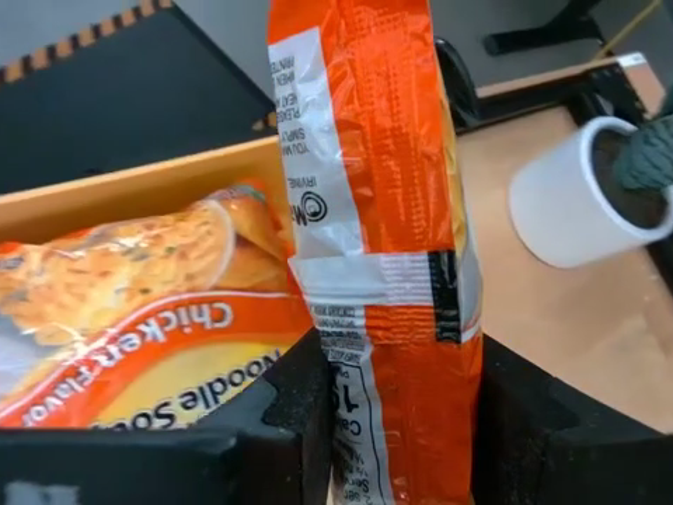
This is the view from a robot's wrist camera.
* **nearer item, pixel (188, 59) vs the orange noodle packet at (379, 211):** orange noodle packet at (379, 211)
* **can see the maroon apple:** no
* **viewer distance to pixel (554, 481) (mm):** 56
* **pixel (393, 241) compared to pixel (219, 386), nearer:** pixel (393, 241)
